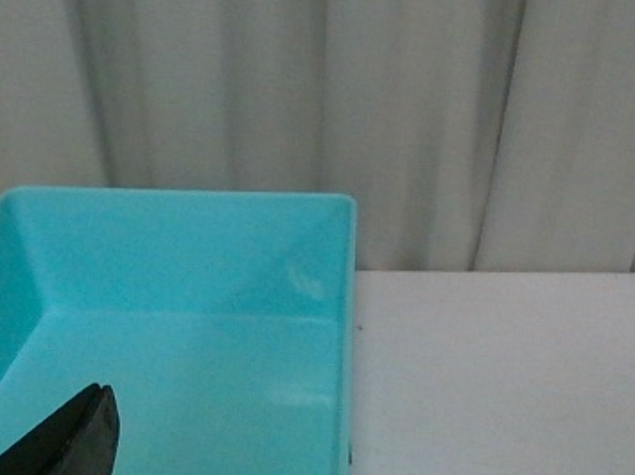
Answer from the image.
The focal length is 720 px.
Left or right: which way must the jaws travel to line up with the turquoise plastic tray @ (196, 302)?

left

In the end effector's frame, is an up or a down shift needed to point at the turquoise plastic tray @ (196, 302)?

down

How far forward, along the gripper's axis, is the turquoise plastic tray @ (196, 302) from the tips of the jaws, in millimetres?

357mm

